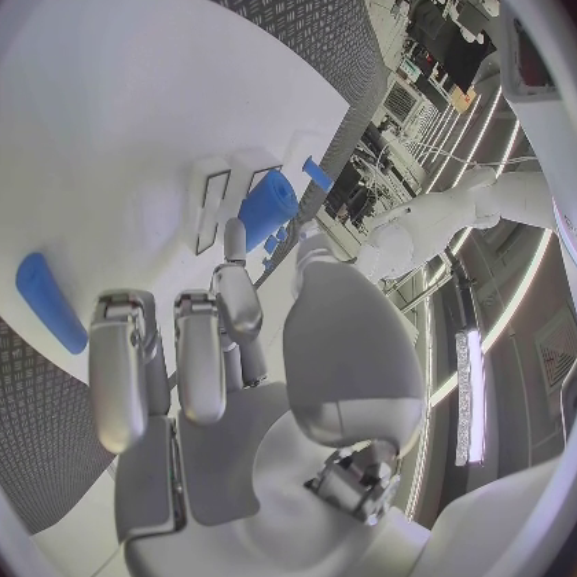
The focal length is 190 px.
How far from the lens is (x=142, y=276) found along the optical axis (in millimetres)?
100

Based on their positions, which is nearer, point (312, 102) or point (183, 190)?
point (183, 190)

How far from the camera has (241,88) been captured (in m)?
0.077

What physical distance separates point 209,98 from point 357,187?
1872mm

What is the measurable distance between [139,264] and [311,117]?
19.4 cm

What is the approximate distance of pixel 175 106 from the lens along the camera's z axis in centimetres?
5.5

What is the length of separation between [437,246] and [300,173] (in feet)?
1.025

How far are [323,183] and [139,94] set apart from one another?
212 mm

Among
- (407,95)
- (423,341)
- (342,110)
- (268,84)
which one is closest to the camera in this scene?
(268,84)

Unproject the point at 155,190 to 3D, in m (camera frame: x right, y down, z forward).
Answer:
(-0.068, -0.040, 0.074)

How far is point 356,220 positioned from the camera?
1798mm

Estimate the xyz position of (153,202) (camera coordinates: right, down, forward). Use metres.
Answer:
(-0.071, -0.036, 0.077)

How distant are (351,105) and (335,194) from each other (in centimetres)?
161.7

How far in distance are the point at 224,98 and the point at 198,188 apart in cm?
4.4

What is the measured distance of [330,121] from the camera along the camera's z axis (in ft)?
0.703

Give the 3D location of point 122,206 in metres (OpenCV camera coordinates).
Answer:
(-0.078, -0.030, 0.062)

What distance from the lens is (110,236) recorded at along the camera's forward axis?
2.48 inches

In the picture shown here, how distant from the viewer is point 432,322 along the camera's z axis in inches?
97.90

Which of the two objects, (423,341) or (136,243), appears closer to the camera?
(136,243)

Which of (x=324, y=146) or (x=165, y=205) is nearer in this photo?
(x=165, y=205)

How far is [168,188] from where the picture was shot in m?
0.081

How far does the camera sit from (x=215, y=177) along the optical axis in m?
0.092

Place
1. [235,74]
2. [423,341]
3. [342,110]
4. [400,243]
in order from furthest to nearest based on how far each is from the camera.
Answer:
1. [423,341]
2. [400,243]
3. [342,110]
4. [235,74]
